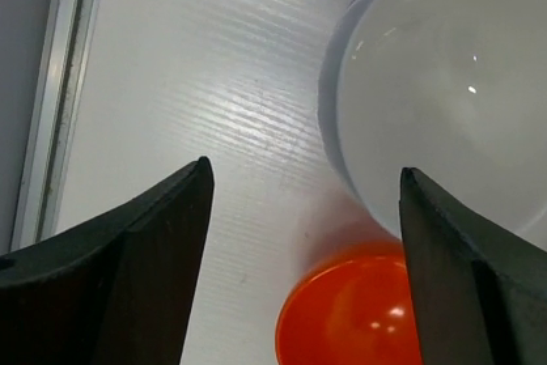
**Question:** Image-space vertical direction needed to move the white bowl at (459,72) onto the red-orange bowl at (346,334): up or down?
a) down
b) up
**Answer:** a) down

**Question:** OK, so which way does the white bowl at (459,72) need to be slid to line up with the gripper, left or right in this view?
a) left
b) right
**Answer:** a) left

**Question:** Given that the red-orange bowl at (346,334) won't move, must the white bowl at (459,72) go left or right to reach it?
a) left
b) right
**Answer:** a) left

